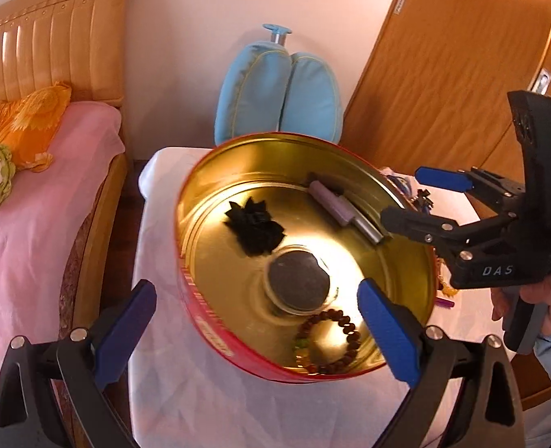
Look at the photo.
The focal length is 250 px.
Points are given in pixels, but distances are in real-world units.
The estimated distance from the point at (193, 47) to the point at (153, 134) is 48.2 cm.
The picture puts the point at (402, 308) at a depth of 8.7 cm.
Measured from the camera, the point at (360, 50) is 90.4 cm away.
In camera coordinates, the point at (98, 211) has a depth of 71.8 cm.
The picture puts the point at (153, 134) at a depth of 107.0 cm.
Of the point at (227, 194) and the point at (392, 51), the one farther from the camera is the point at (392, 51).
